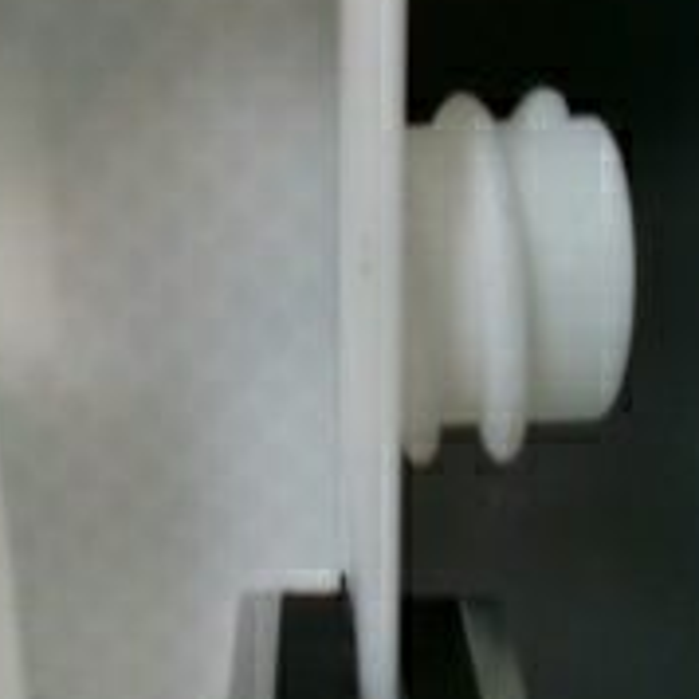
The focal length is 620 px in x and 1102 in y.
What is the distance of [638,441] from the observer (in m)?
0.115

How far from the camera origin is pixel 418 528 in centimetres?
11.5

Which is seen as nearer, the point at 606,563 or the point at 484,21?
the point at 484,21

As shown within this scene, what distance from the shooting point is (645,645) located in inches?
4.86

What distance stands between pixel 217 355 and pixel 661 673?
3.63 inches

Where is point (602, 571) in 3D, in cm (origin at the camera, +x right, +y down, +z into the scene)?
(4.7, 2.3, 12.0)

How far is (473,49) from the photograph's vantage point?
100 millimetres

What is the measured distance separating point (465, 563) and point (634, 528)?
0.103 feet

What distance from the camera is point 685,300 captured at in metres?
0.111

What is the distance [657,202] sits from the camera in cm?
10.7

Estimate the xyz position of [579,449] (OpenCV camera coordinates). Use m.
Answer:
(0.041, 0.010, 0.115)

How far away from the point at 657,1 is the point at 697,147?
1.6 cm

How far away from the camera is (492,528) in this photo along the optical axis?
0.382 feet

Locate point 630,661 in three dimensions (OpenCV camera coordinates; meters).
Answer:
(0.054, 0.034, 0.124)

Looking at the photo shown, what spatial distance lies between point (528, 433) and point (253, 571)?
2.11 inches

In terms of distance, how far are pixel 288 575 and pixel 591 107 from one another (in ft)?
0.236

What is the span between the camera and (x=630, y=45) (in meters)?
0.102

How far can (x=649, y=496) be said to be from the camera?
11.8cm

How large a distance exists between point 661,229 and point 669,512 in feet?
0.101
